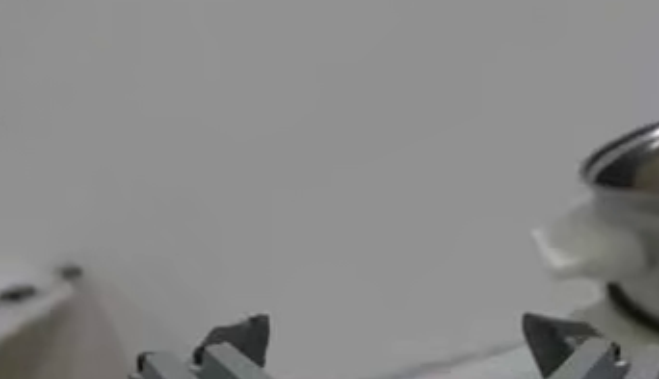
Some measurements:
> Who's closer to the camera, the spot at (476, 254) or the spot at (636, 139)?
the spot at (636, 139)
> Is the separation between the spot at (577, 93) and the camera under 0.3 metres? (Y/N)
N
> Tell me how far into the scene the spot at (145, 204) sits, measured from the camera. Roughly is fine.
0.69 metres
